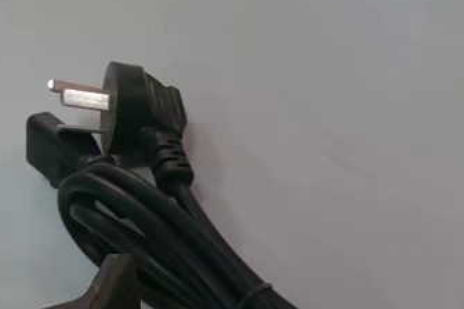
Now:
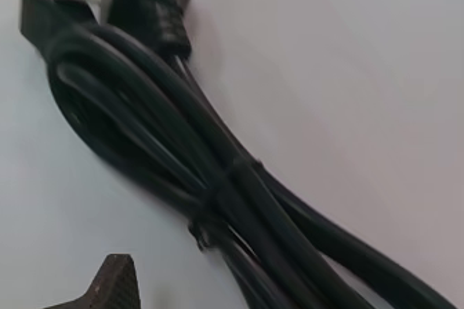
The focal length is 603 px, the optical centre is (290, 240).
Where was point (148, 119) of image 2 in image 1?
[160, 252]
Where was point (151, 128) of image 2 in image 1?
[163, 262]
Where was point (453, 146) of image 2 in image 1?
[448, 245]
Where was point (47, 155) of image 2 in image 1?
[63, 280]
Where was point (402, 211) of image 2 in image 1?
out of view
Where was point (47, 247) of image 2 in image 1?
out of view
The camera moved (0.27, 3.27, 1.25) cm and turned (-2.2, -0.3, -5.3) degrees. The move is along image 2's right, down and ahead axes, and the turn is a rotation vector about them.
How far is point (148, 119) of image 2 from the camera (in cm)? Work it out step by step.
Same point in image 1: (160, 252)
Lens distortion: small
With the camera's turn undone = (160, 252) rotated by (2.2, 0.3, 5.3) degrees = (164, 217)
Shift in y = 217 − 119 = 98 px
Pixels from centre = 217 − 240 = -23 px
Depth = (focal length × move down − pixels from centre × move ahead) ÷ shift = (603 × 3.27 − (-23) × 1.25) ÷ 98 = (1971.81 − (-28.75)) ÷ 98 = 2000.56 ÷ 98 = 20.4 cm
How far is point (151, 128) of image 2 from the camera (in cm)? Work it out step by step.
Same point in image 1: (163, 262)
Lens distortion: small
With the camera's turn undone = (163, 262) rotated by (2.2, 0.3, 5.3) degrees = (166, 227)
Shift in y = 227 − 128 = 99 px
Pixels from centre = 227 − 240 = -13 px
Depth = (focal length × move down − pixels from centre × move ahead) ÷ shift = (603 × 3.27 − (-13) × 1.25) ÷ 99 = (1971.81 − (-16.25)) ÷ 99 = 1988.06 ÷ 99 = 20.1 cm
